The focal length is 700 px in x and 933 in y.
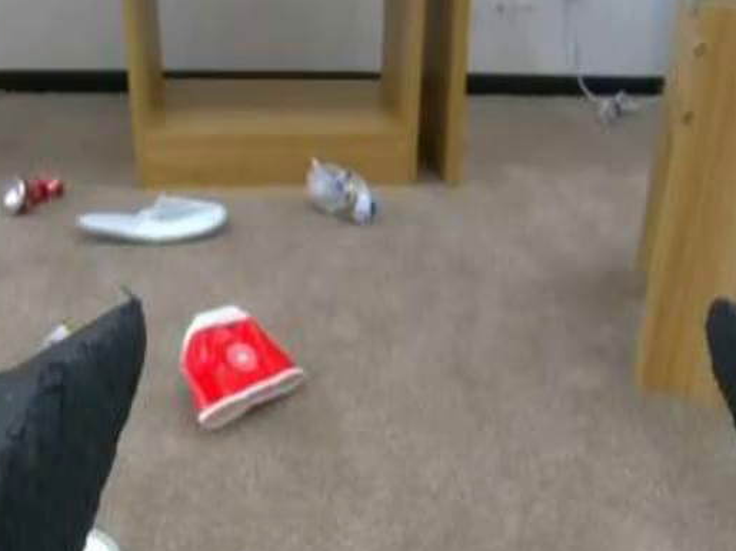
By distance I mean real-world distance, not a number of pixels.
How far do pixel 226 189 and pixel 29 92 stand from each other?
85.4 centimetres

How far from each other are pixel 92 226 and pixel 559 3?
1.47 meters

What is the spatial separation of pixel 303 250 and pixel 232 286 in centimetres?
15.6

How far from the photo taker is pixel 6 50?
1905 mm

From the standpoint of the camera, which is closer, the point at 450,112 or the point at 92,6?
the point at 450,112

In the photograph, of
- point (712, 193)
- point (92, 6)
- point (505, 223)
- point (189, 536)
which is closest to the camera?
point (189, 536)

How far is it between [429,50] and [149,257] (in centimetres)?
70.5

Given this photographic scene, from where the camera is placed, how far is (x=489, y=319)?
1.09 meters

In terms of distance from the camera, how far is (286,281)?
114.5 cm

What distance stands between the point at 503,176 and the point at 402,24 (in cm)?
34.0

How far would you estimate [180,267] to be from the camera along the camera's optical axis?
1164mm

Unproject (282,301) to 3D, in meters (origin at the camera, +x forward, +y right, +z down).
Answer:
(1.095, -0.136, 0.032)

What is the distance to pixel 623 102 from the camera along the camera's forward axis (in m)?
2.05

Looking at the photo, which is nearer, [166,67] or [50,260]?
[50,260]

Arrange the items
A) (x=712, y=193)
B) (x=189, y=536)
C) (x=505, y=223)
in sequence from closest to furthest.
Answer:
1. (x=189, y=536)
2. (x=712, y=193)
3. (x=505, y=223)

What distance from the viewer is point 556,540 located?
732mm

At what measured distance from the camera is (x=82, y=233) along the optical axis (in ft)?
4.12

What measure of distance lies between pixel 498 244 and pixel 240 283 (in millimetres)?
482

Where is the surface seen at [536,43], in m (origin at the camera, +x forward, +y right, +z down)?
(2.106, 0.510, -0.525)

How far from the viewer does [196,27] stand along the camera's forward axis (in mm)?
1950

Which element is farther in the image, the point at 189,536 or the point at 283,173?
the point at 283,173

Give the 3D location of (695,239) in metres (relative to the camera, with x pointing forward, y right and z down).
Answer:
(0.876, 0.418, -0.034)

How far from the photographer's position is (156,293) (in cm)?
109.9
